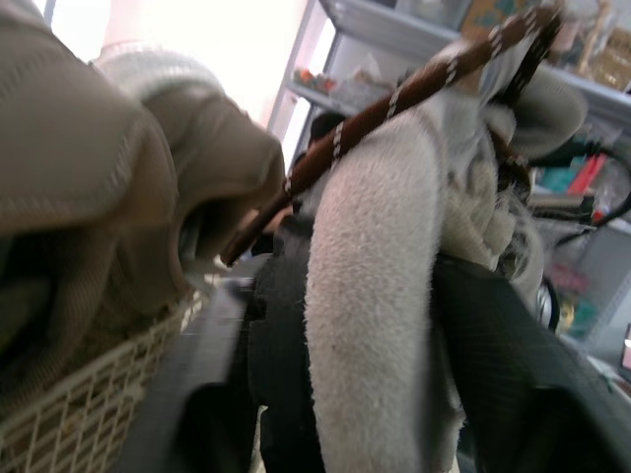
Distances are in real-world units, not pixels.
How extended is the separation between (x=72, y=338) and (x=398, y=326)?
0.11 m

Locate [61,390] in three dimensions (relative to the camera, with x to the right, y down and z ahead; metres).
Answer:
(-0.096, 0.058, 0.144)

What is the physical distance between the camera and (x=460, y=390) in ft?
0.21

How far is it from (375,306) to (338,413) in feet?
0.06

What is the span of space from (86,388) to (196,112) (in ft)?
0.42

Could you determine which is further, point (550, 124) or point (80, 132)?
point (550, 124)

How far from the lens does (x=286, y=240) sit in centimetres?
7.3

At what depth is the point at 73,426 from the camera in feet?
0.56

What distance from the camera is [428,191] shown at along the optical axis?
7.0 cm

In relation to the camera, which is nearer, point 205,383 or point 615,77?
point 205,383

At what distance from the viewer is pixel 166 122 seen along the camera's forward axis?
165mm

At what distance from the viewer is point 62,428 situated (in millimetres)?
163

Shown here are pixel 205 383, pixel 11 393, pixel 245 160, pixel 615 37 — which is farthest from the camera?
pixel 615 37

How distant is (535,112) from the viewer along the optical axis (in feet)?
0.41

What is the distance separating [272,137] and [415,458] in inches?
5.77

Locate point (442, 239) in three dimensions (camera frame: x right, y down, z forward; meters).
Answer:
(0.024, 0.001, 0.074)

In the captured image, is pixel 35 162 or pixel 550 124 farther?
pixel 550 124

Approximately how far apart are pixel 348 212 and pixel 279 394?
0.03 meters

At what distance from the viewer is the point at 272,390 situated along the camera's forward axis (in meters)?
0.06

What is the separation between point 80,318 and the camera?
125 millimetres

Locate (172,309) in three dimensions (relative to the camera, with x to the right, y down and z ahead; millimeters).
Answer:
(-72, 37, 193)

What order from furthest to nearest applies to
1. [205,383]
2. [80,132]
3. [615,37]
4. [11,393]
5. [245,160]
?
1. [615,37]
2. [245,160]
3. [11,393]
4. [80,132]
5. [205,383]

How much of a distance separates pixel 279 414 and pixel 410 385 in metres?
0.02
